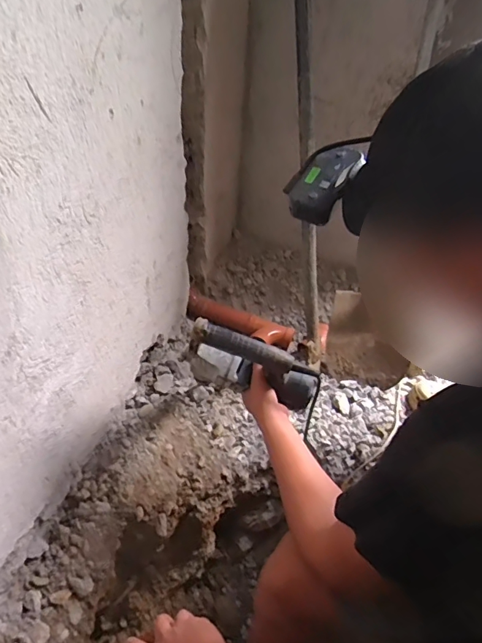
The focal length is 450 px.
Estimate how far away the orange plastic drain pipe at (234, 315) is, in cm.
130.9
